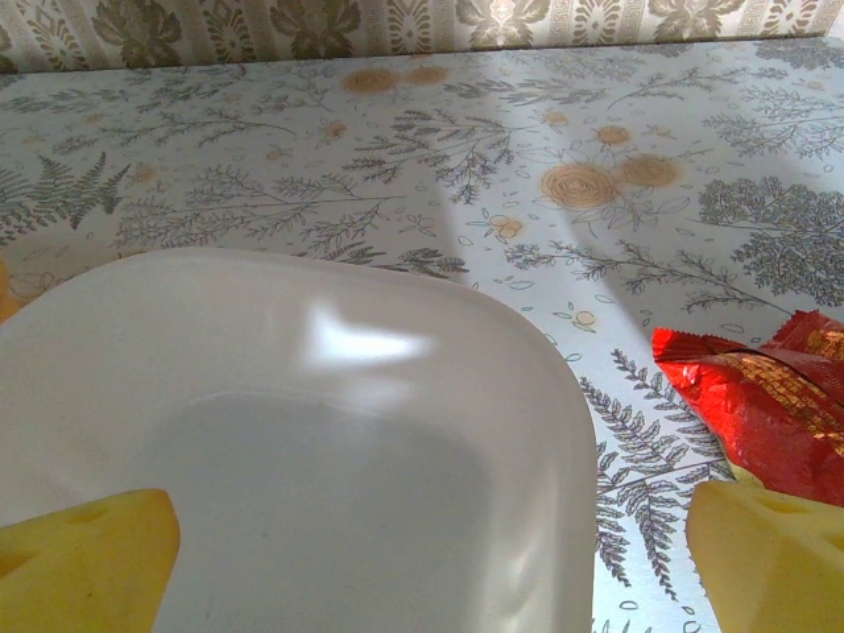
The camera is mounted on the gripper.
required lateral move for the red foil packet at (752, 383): right
